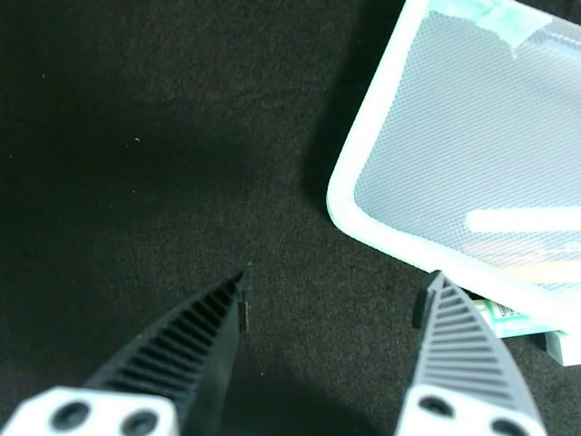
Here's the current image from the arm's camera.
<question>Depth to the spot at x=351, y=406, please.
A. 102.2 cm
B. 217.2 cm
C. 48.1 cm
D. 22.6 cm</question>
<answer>D</answer>
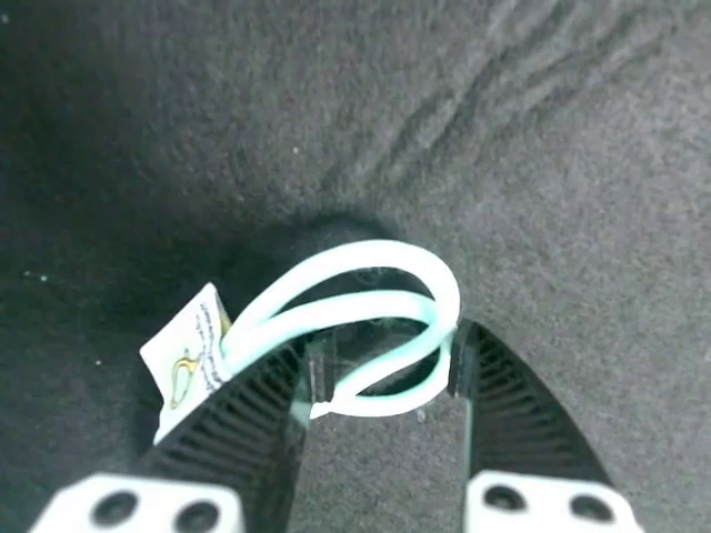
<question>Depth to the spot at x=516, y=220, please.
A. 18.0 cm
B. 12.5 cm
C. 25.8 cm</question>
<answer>B</answer>
